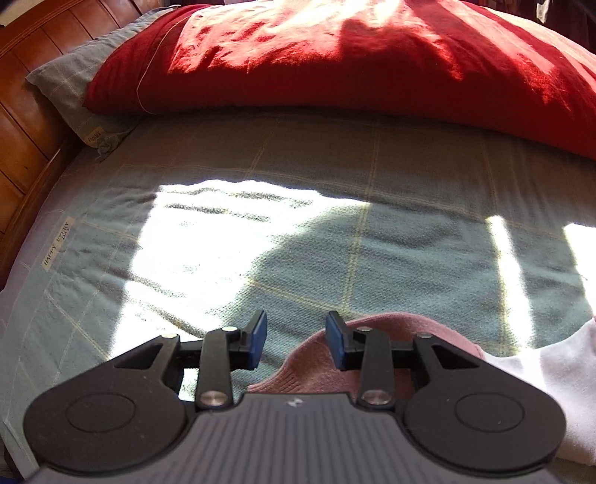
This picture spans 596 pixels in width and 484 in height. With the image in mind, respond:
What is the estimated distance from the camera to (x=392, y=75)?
0.297 meters

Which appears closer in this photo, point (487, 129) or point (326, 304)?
point (326, 304)

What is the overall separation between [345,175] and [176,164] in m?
0.270

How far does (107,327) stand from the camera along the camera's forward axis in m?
0.273

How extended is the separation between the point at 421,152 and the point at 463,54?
17.0 cm

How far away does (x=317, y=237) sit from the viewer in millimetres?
282

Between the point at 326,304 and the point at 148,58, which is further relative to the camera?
the point at 148,58

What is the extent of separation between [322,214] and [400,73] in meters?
0.221

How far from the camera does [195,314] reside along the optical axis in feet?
0.862

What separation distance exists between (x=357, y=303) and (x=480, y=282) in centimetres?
12.5

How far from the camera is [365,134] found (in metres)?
0.350

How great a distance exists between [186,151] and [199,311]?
0.288 m

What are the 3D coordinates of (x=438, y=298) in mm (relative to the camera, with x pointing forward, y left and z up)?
(226, -130, -43)

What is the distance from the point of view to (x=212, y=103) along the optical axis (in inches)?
16.78

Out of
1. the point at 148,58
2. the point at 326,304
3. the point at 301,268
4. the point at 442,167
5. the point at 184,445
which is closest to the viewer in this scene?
the point at 184,445

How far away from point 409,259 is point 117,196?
0.459 m

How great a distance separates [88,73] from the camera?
473 mm

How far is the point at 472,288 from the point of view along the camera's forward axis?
22.2 centimetres

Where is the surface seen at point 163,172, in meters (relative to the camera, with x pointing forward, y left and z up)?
(0.403, 0.214, 0.128)

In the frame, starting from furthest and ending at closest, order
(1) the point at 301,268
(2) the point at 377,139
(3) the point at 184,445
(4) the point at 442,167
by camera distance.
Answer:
1. (2) the point at 377,139
2. (4) the point at 442,167
3. (1) the point at 301,268
4. (3) the point at 184,445

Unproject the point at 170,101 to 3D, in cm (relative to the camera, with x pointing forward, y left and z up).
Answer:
(44.4, 24.2, 29.1)

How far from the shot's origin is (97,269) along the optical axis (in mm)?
327

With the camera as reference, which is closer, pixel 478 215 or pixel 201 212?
pixel 478 215
